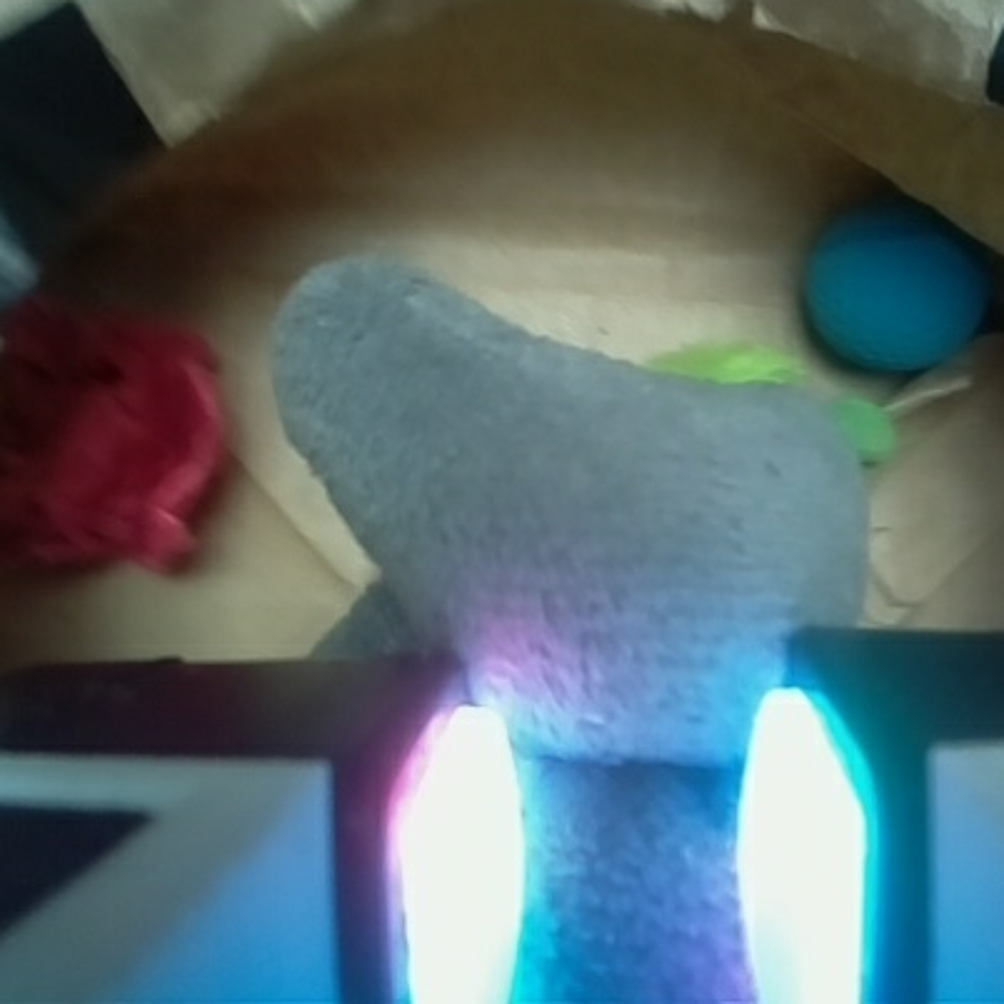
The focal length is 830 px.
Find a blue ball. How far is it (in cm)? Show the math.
Position in the image: (900, 288)
Opposite edges: (817, 241), (967, 340)
Size in the image = √((967 - 817)² + (340 - 241)²) = 180 px
True size ≈ 4.0 cm
Depth = focal length × true size / size in the image = 830 × 4.0 / 180 = 18.4 cm
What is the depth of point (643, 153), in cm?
19.4
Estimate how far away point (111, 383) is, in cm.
15.2
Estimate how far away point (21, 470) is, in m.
0.145
